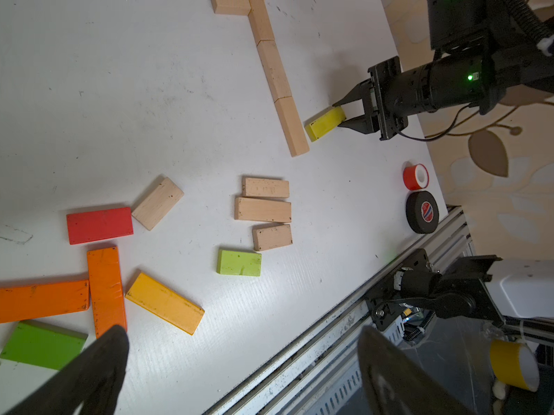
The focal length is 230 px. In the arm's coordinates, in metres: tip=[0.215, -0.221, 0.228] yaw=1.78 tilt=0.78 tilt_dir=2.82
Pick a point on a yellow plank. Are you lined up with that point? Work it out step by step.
Yellow plank: at (148, 293)
Where the gripper would land if lowered vertically: (166, 281)
Offset right in the picture ≈ -0.021 m
Offset up in the picture ≈ -0.010 m
Picture right, in the arm's axes = (cos(yaw), sin(yaw)) = (cos(1.78), sin(1.78)) = (-0.208, 0.978)
Picture up, in the arm's axes = (-sin(yaw), cos(yaw)) = (-0.978, -0.208)
Move = offset right * picture right + offset up * picture up = -0.021 * (-0.208, 0.978) + (-0.010) * (-0.978, -0.208) = (0.014, -0.018) m
Target = tip + move = (0.215, -0.221) + (0.014, -0.018) = (0.229, -0.239) m
Distance to move = sqrt(0.014^2 + (-0.018)^2) = 0.023 m
Lined up (within 0.02 m)? 0.023 >= 0.02, so no
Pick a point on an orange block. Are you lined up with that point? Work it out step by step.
Orange block: at (102, 258)
Where the gripper would land if lowered vertically: (166, 281)
Offset right in the picture ≈ -0.069 m
Offset up in the picture ≈ 0.027 m
Picture right, in the arm's axes = (cos(yaw), sin(yaw)) = (cos(1.78), sin(1.78)) = (-0.208, 0.978)
Picture up, in the arm's axes = (-sin(yaw), cos(yaw)) = (-0.978, -0.208)
Move = offset right * picture right + offset up * picture up = -0.069 * (-0.208, 0.978) + 0.027 * (-0.978, -0.208) = (-0.012, -0.073) m
Target = tip + move = (0.215, -0.221) + (-0.012, -0.073) = (0.203, -0.294) m
Distance to move = sqrt((-0.012)^2 + (-0.073)^2) = 0.074 m
Lined up (within 0.02 m)? 0.074 >= 0.02, so no
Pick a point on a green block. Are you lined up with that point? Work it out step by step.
Green block: at (42, 344)
Where the gripper would land if lowered vertically: (166, 281)
Offset right in the picture ≈ -0.111 m
Offset up in the picture ≈ -0.048 m
Picture right, in the arm's axes = (cos(yaw), sin(yaw)) = (cos(1.78), sin(1.78)) = (-0.208, 0.978)
Picture up, in the arm's axes = (-sin(yaw), cos(yaw)) = (-0.978, -0.208)
Move = offset right * picture right + offset up * picture up = -0.111 * (-0.208, 0.978) + (-0.048) * (-0.978, -0.208) = (0.070, -0.099) m
Target = tip + move = (0.215, -0.221) + (0.070, -0.099) = (0.285, -0.320) m
Distance to move = sqrt(0.070^2 + (-0.099)^2) = 0.121 m
Lined up (within 0.02 m)? 0.121 >= 0.02, so no
